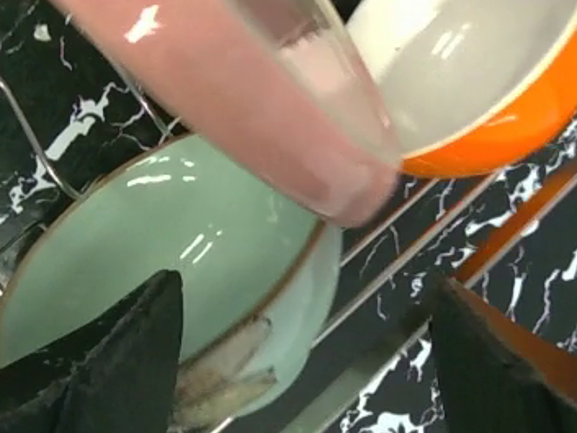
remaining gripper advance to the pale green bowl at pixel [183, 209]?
roughly 6.9 centimeters

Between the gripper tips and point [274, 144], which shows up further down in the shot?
the gripper tips

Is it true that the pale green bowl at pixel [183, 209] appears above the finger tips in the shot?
yes

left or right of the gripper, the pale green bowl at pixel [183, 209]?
left

